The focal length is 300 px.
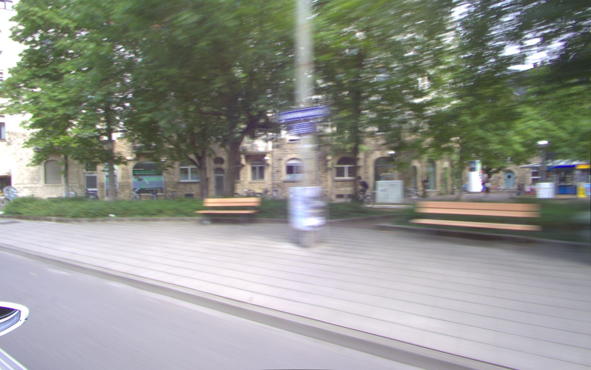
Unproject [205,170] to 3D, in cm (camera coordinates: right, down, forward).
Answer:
(-778, -164, 2606)

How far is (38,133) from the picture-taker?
23.5 meters

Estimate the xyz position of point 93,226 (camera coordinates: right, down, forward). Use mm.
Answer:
(-6943, 1174, 10345)

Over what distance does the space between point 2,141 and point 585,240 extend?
35.8 meters

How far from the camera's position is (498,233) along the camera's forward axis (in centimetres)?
655

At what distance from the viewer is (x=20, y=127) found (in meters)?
25.6

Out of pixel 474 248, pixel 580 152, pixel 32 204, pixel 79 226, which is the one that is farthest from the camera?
pixel 580 152

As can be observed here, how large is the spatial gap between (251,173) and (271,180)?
2.16 metres

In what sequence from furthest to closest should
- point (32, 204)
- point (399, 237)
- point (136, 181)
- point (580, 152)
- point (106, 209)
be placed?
point (136, 181) → point (580, 152) → point (32, 204) → point (106, 209) → point (399, 237)

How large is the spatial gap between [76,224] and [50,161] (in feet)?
69.6

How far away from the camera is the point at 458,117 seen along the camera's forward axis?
885cm

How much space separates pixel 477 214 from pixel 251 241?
4963mm

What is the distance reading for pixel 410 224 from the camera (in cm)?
787

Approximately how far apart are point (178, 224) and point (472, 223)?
8858 mm

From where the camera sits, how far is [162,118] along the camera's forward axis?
1039 centimetres

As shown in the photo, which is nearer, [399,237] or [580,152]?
[399,237]

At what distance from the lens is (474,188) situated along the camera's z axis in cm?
3430

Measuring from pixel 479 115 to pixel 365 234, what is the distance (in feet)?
18.5

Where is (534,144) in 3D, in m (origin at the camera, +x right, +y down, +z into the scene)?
(16.16, -3.01, 20.46)

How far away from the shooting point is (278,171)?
29080 mm

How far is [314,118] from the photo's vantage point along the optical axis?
6172 mm

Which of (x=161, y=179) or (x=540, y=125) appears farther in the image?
(x=161, y=179)

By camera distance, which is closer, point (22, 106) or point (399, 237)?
point (399, 237)
